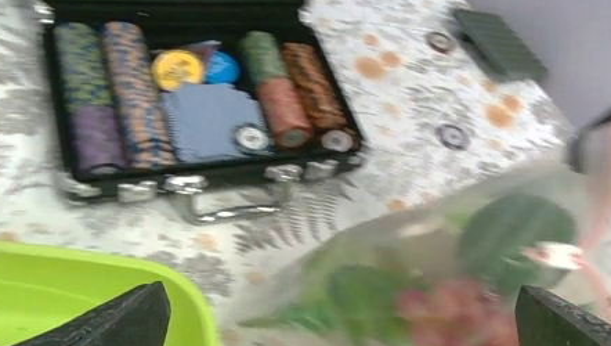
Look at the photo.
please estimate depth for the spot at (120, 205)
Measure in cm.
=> 55.9 centimeters
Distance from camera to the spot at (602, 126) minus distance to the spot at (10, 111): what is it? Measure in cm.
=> -34.4 centimeters
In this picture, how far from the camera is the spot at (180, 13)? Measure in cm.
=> 67.8 centimeters
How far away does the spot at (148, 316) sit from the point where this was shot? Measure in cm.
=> 13.5 centimeters
